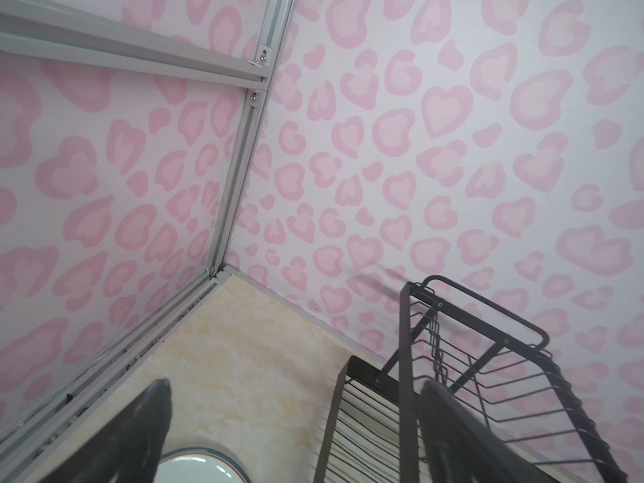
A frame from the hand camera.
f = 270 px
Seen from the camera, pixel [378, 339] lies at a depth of 64 centimeters.
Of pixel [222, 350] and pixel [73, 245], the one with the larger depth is pixel [222, 350].
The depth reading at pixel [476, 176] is 48 centimeters.
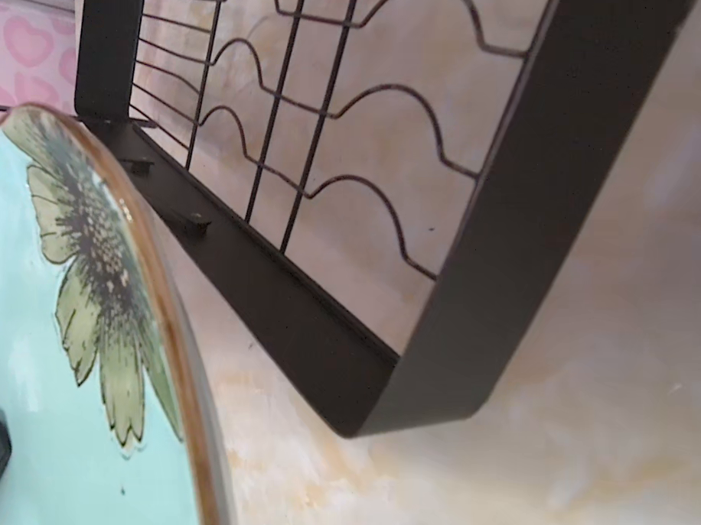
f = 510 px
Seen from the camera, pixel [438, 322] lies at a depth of 14 centimeters.
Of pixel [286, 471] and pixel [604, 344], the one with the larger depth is pixel [286, 471].
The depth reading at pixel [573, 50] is 12 centimeters.
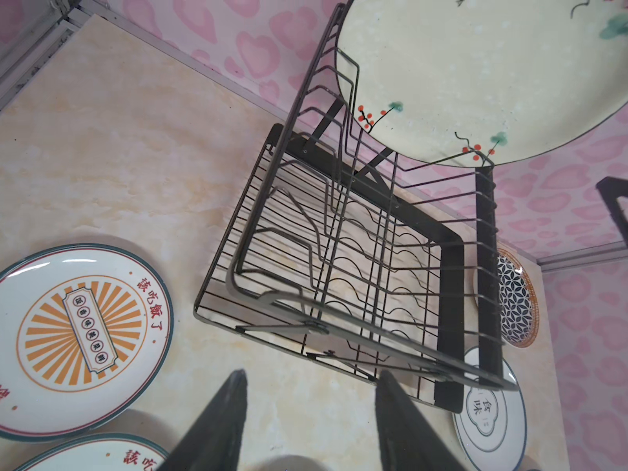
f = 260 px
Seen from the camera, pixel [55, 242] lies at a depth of 30 centimeters.
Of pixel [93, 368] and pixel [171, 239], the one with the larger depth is pixel [171, 239].
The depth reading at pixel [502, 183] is 57 centimeters.
